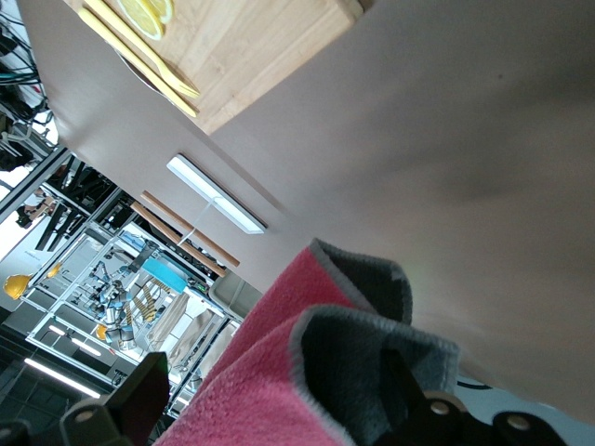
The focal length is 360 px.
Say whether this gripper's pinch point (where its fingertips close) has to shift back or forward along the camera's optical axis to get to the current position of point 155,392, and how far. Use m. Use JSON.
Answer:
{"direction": "back", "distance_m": 0.028}

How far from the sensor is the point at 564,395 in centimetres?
64.9

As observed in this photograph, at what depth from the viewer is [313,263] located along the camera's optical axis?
7.25 inches

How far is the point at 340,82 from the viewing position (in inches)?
12.81

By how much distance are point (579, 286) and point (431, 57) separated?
29.8 cm

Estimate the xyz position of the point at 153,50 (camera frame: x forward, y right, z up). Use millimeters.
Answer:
(417, -171, 203)

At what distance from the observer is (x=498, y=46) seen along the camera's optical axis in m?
0.228

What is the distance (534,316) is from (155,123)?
26.39 inches

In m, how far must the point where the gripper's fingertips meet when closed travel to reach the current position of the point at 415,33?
0.231

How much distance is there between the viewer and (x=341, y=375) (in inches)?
6.21

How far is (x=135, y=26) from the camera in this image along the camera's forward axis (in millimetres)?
397

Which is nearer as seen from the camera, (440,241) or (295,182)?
(440,241)

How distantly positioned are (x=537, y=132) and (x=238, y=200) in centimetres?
56.4

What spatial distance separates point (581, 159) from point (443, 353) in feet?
0.685

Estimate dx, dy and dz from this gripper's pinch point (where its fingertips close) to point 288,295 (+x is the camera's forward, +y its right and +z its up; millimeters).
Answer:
(16, 5, 25)

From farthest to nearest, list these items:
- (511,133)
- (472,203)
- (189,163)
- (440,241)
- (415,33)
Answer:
(189,163) > (440,241) > (472,203) > (511,133) > (415,33)

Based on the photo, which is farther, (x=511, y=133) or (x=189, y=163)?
(x=189, y=163)

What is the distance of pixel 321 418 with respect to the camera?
122mm

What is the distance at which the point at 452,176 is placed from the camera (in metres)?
0.345

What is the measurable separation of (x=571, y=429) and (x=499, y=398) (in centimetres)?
14.9

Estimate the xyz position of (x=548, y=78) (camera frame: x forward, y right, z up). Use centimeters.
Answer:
(22.7, 15.8, 9.3)

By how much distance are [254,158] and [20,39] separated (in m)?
0.560

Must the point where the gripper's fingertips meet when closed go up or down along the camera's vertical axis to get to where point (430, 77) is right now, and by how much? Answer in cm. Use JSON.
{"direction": "up", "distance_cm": 17.1}

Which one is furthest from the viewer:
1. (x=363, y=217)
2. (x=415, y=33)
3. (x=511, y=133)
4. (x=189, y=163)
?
(x=189, y=163)

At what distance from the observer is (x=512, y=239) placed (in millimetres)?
371

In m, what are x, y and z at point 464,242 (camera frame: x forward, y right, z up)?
(0.425, 0.195, -0.022)

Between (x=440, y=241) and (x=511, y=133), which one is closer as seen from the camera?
(x=511, y=133)
